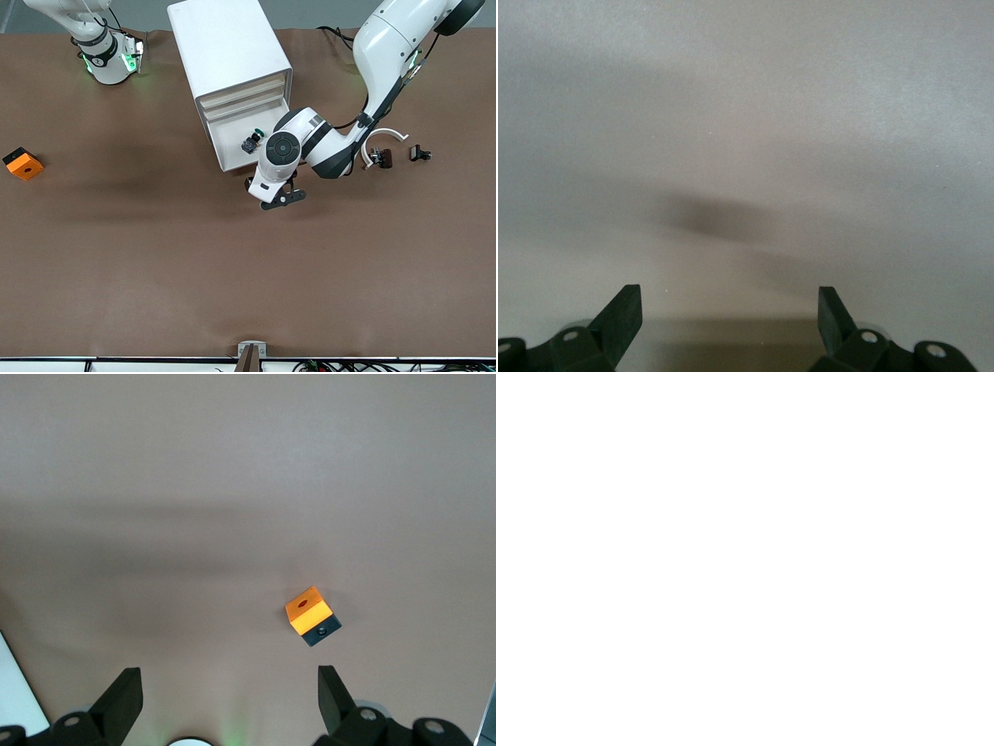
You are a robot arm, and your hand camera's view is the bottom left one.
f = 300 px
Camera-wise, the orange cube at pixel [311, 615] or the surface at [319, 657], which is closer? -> The orange cube at pixel [311, 615] is closest.
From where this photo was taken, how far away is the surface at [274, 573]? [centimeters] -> The camera is 58.7 cm from the surface at [274, 573].
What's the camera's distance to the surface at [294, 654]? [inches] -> About 25.1 in from the camera.
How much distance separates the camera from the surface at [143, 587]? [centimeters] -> Somewhere near 59.2 cm.
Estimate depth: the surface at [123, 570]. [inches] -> Estimated at 22.9 in.
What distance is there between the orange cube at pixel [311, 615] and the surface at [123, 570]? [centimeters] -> 36.8 cm or so.
